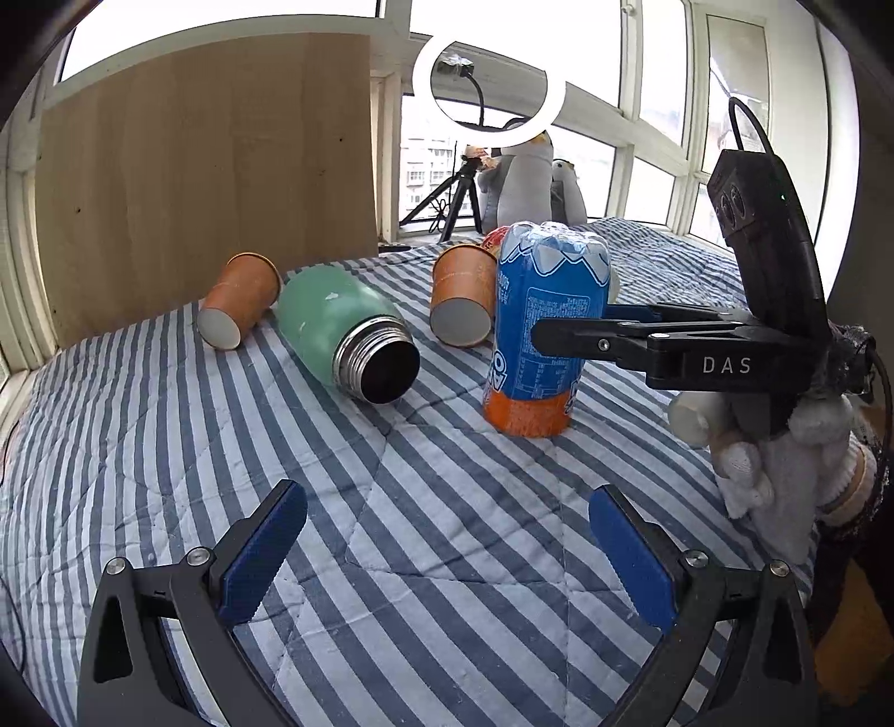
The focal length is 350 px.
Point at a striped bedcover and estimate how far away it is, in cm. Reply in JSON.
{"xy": [445, 586], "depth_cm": 13.6}
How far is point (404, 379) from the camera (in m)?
0.223
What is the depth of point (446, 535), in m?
0.159
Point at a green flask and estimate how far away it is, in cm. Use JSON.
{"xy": [346, 331], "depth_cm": 20.3}
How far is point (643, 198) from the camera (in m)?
1.199
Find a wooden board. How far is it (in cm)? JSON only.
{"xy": [194, 157], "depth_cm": 29.2}
